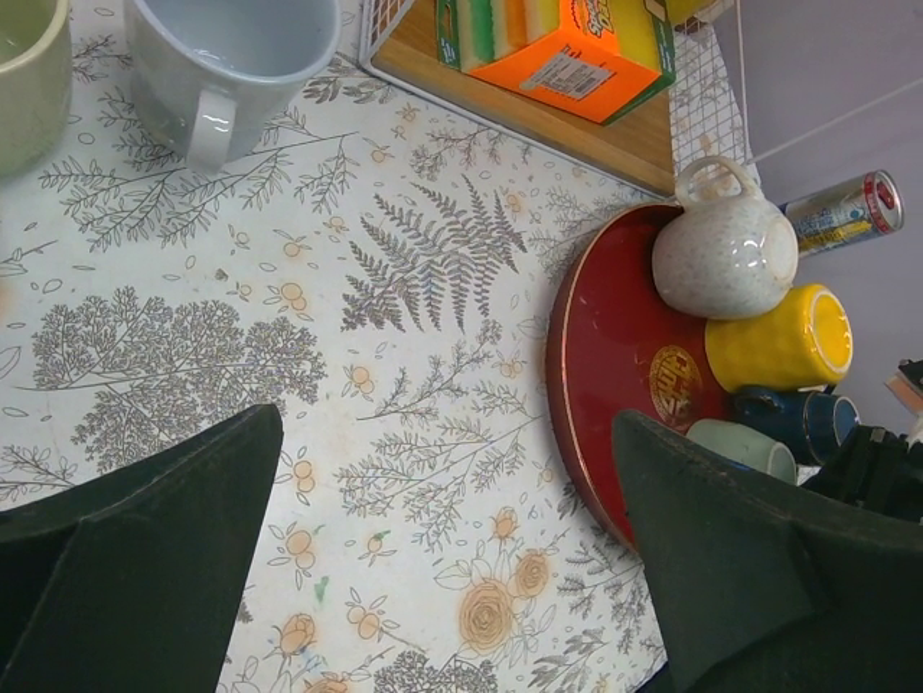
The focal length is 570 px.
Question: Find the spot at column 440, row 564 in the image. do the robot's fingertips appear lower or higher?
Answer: Higher

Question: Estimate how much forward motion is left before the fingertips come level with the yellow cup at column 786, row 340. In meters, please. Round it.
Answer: About 0.21 m

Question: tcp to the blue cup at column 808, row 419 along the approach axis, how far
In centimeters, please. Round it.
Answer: About 17 cm

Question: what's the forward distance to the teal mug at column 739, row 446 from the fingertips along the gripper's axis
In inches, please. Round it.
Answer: About 6 in

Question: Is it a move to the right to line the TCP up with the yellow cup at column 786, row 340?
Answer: Yep

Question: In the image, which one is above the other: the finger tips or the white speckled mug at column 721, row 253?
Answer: The white speckled mug at column 721, row 253

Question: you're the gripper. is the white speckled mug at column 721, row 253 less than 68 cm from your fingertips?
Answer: Yep

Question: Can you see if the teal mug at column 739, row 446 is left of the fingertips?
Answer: Nope

